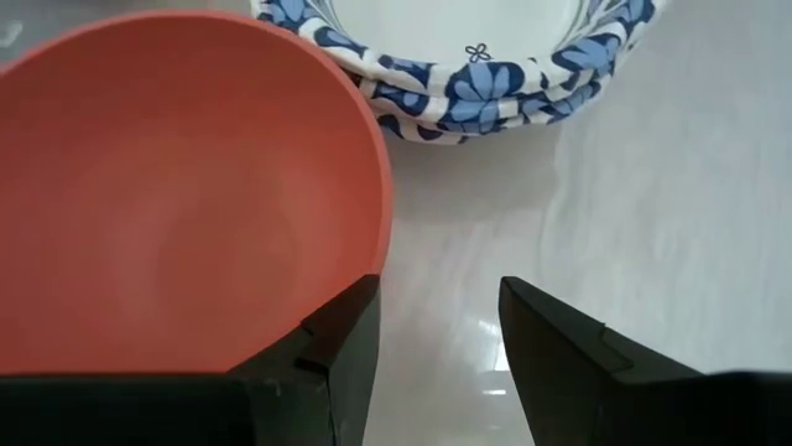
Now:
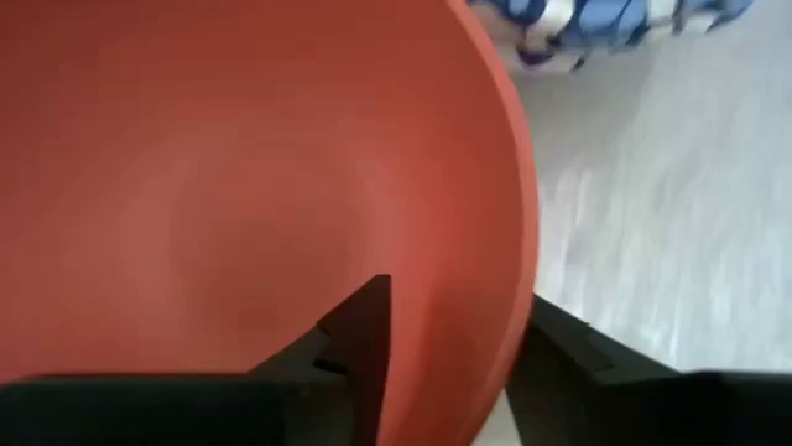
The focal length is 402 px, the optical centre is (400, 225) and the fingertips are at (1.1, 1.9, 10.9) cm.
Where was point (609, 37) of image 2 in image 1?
[478, 125]
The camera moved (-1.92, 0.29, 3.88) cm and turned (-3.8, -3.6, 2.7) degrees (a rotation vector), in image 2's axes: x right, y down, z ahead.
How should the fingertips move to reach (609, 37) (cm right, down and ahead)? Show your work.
Match in image 1: (478, 125)
Lens distortion: small
With the camera's turn undone = (478, 125) rotated by (3.8, 3.6, -2.7) degrees = (501, 90)
Shift in x = 501 - 609 = -108 px
Pixels from centre = 501 - 400 = 101 px
Depth = (focal length * move right - pixels from centre * move ahead) / shift = (402 * (-1.92) - 101 * 3.88) / (-108) = (-771.84 - 391.88) / (-108) = -1163.72 / (-108) = 10.8 cm
Right of the camera = (x - centre x) * depth / focal length = (609 - 400) * 10.8 / 402 = 5.6 cm
Down from the camera = (y - centre y) * depth / focal length = (37 - 225) * 10.8 / 402 = -5.1 cm
From the fingertips = (right, down, depth) - fingertips = (5.6, -5.1, 10.8) - (1.1, 1.9, 10.9) = (4.5, -7.0, -0.1) cm
Is that point where the fingertips would close? no
